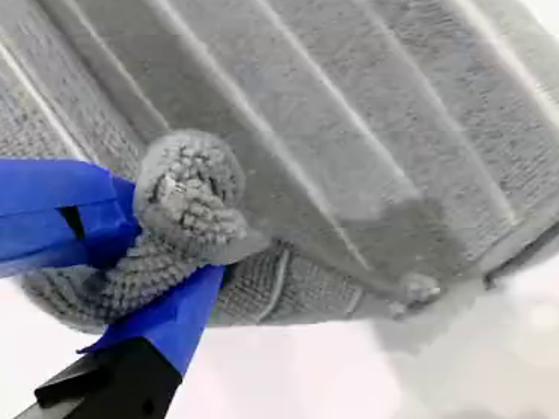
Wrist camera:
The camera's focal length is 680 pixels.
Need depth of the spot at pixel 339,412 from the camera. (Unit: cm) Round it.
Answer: Somewhere near 22 cm.
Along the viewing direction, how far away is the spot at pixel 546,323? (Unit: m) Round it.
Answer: Depth: 0.19 m.
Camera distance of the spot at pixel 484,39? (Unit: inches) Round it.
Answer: I'd estimate 7 in.
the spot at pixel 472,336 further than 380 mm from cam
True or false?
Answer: false
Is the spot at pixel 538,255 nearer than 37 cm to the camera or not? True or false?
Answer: true
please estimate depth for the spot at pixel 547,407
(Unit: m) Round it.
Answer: The depth is 0.19 m.
